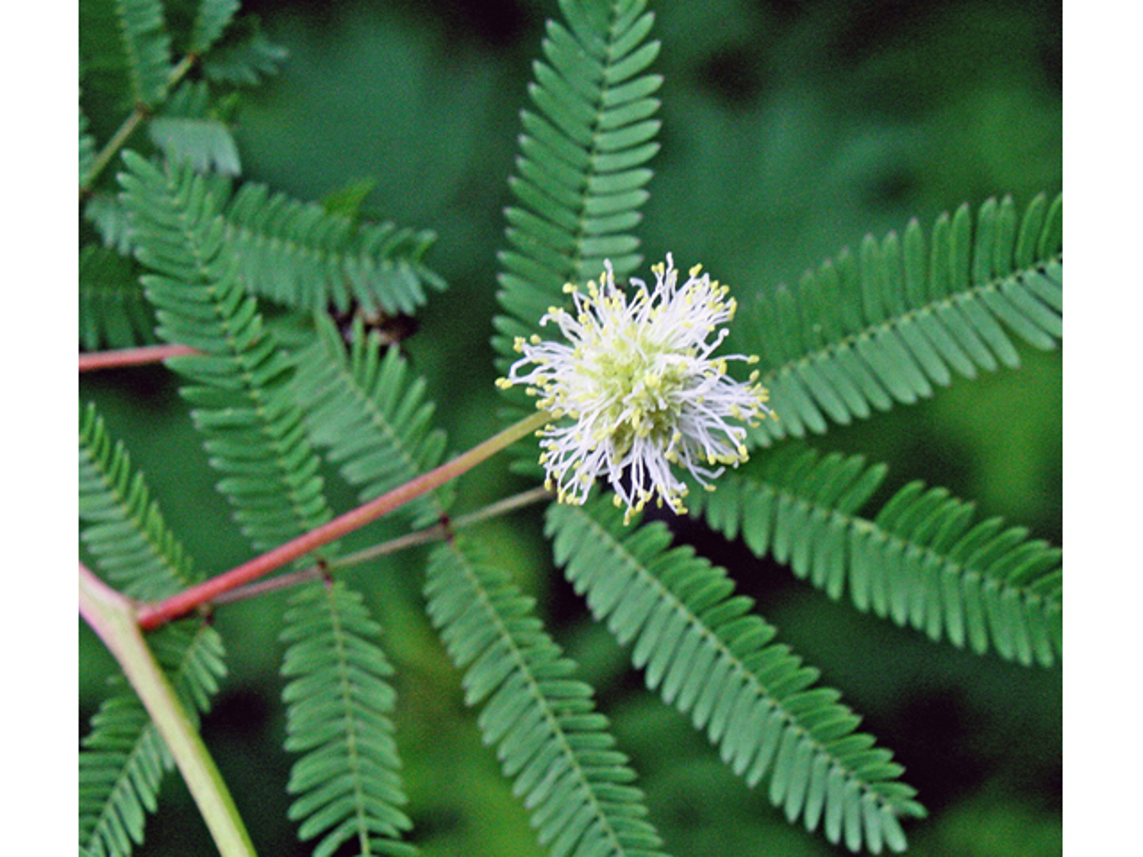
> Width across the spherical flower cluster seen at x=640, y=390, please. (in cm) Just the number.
1.7
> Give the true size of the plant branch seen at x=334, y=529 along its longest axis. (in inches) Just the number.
1.2
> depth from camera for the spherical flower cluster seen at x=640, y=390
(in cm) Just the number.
8.2
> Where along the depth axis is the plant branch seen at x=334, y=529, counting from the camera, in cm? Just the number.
9.1
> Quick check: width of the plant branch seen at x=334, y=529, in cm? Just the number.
0.1
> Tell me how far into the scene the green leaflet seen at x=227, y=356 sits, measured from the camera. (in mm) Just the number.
91
